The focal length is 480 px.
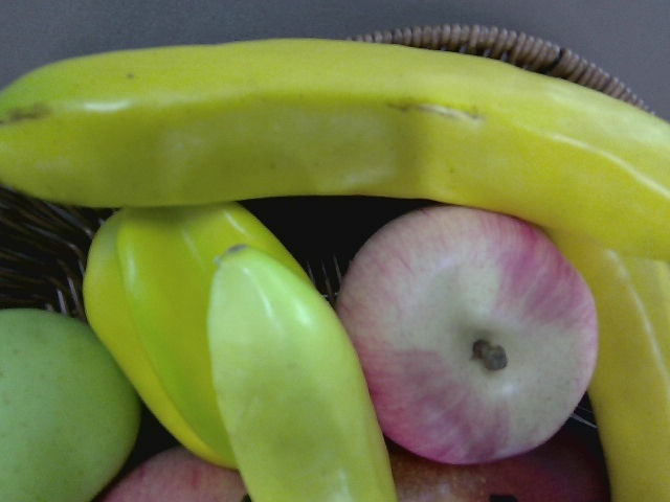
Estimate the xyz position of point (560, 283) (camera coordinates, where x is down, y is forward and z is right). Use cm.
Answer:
(1.0, 13.6, 6.3)

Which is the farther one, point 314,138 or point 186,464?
point 186,464

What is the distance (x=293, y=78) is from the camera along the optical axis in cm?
11.5

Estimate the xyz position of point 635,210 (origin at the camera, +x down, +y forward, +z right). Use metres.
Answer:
(-0.010, 0.121, 0.075)

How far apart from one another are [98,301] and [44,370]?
0.95 inches

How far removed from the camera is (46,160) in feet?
0.36

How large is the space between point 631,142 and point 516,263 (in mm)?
41

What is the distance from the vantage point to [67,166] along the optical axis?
0.11 m

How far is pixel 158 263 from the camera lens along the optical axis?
5.04 inches

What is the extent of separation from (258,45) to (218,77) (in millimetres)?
17

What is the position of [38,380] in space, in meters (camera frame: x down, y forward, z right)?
(0.037, 0.135, -0.083)

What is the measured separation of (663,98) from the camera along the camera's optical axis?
21.3 centimetres

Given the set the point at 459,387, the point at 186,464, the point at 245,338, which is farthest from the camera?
the point at 186,464

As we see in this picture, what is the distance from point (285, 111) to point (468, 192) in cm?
5.4

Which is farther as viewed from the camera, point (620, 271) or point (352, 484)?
point (620, 271)

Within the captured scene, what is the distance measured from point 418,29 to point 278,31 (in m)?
0.06

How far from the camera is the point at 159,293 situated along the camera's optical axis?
0.13 metres

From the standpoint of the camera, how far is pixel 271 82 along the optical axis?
0.11m

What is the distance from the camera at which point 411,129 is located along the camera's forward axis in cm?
12.1

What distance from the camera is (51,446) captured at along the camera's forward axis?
0.432 feet

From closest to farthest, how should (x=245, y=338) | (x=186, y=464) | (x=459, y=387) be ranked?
(x=245, y=338), (x=459, y=387), (x=186, y=464)

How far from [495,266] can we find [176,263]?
3.40 inches
